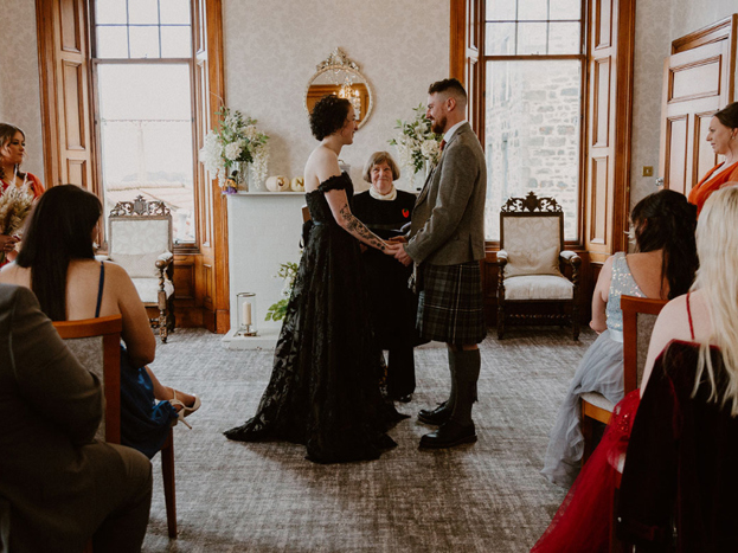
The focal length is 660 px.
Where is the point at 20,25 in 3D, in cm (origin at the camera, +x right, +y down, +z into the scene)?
(-305, -220, 575)

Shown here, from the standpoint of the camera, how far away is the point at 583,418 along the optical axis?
8.58ft

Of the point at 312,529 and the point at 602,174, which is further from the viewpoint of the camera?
the point at 602,174

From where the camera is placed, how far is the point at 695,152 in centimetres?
531

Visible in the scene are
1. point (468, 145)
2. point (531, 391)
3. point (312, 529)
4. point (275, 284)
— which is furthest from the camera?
point (275, 284)

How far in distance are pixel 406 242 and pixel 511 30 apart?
13.0 ft

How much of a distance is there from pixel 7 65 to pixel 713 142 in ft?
18.1

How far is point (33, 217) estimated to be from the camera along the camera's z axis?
6.07 ft

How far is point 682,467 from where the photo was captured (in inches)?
57.3

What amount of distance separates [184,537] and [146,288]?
369 cm

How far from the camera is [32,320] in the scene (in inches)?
47.0

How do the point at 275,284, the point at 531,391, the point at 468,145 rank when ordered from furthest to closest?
the point at 275,284 > the point at 531,391 > the point at 468,145

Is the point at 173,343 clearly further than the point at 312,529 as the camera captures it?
Yes

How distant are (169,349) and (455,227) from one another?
10.6 feet

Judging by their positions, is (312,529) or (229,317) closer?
(312,529)

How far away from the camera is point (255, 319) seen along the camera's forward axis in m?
5.57

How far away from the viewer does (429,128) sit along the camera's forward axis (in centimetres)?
574

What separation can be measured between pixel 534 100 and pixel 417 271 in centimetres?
387

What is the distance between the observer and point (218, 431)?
3.49 meters

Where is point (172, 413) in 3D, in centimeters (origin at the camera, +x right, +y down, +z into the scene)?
(-68, 47, 226)

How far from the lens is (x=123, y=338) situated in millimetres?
2003

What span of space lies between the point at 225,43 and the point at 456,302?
396 cm

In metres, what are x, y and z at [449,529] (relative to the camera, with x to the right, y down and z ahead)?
(0.30, 0.93, 2.43)
